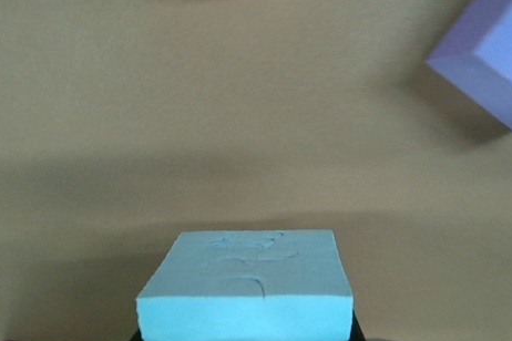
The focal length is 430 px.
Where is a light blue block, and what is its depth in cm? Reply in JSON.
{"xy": [246, 311], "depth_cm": 11.6}
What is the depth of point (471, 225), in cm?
22.7
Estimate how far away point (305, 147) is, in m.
0.23
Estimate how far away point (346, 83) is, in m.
0.22
